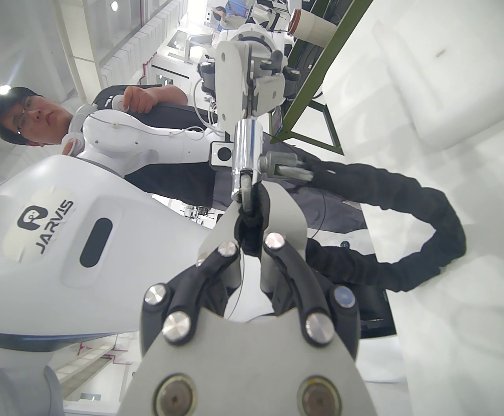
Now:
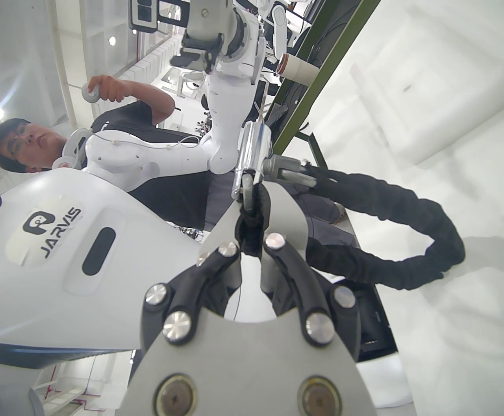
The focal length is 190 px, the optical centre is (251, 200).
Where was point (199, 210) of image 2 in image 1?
[207, 188]
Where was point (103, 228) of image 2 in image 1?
[99, 219]
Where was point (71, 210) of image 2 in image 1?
[63, 203]
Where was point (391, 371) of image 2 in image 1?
[392, 349]
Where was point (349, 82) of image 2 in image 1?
[371, 43]
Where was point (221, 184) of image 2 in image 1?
hidden
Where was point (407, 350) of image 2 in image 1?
[408, 352]
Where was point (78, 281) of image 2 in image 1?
[76, 274]
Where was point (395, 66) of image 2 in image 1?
[427, 25]
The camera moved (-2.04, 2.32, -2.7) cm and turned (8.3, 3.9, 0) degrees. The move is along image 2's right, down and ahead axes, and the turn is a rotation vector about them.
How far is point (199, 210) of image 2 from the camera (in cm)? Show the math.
Match in image 1: (207, 188)
Lens distortion: small
Corrected for the turn = (207, 188) rotated by (-8.3, -3.9, 0) degrees = (193, 216)
Parallax in x = 193 - 199 = -6 px, too small to triangulate
Estimated depth ≈ 77.0 cm
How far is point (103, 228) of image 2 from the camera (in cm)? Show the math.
Match in image 1: (99, 219)
Lens distortion: too large to triangulate
Estimated depth ≈ 26.9 cm
